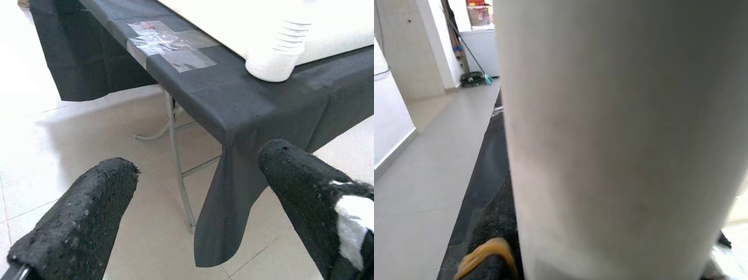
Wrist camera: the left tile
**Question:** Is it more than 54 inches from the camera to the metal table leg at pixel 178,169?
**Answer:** no

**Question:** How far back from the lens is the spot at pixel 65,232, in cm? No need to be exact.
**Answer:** 6

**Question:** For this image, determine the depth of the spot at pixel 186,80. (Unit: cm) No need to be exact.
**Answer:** 27

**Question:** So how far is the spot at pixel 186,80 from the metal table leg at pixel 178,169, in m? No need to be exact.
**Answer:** 0.69

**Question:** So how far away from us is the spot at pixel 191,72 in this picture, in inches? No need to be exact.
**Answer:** 11

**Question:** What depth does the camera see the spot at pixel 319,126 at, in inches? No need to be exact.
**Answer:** 13

